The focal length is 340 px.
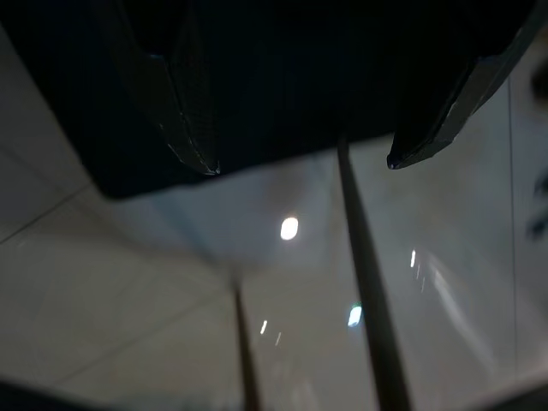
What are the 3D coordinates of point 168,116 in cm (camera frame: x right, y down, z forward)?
(-2.5, -2.2, 7.8)

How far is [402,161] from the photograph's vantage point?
0.314 ft

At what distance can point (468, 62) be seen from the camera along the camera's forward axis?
0.07 meters

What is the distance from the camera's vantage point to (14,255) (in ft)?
3.17

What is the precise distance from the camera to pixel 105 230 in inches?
38.38

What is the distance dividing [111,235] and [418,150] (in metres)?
1.03

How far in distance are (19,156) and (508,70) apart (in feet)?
3.50

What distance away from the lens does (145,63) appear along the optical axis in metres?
0.07

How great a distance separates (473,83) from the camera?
72 millimetres

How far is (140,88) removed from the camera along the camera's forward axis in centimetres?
7.3

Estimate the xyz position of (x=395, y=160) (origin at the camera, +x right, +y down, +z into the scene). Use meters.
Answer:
(0.033, -0.015, 0.096)

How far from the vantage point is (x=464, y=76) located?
0.07m

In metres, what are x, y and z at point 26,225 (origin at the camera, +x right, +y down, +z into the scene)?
(-0.690, 0.036, 0.936)

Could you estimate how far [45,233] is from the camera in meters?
0.95

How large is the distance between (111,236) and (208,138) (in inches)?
39.56
